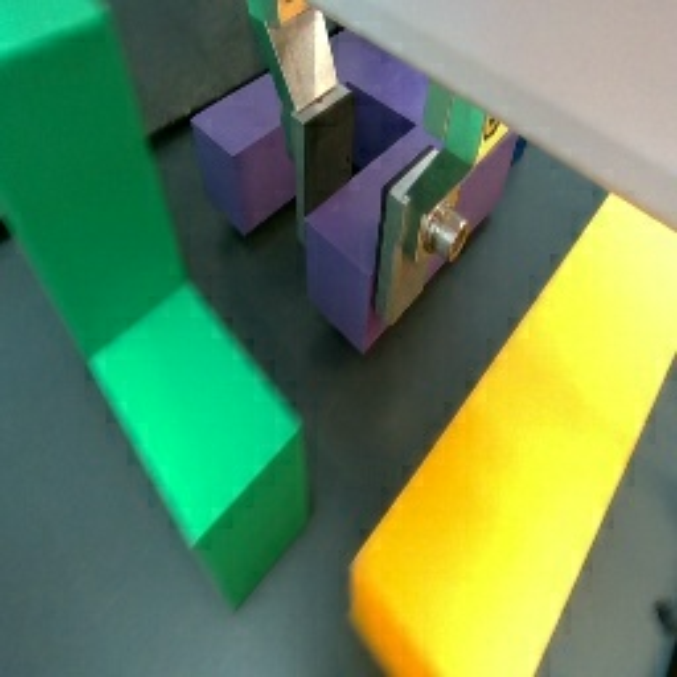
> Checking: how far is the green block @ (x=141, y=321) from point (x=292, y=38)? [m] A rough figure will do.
Approx. 0.08 metres.
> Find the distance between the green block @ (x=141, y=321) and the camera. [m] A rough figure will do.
Approx. 0.11 metres.
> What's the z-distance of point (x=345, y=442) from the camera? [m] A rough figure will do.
Approx. 0.15 metres.
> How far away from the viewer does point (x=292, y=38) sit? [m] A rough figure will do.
Approx. 0.13 metres.
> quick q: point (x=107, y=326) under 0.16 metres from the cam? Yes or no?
Yes.
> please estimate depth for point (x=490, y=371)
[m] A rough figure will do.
Approx. 0.12 metres.
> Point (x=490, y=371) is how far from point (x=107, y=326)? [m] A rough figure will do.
Approx. 0.10 metres.
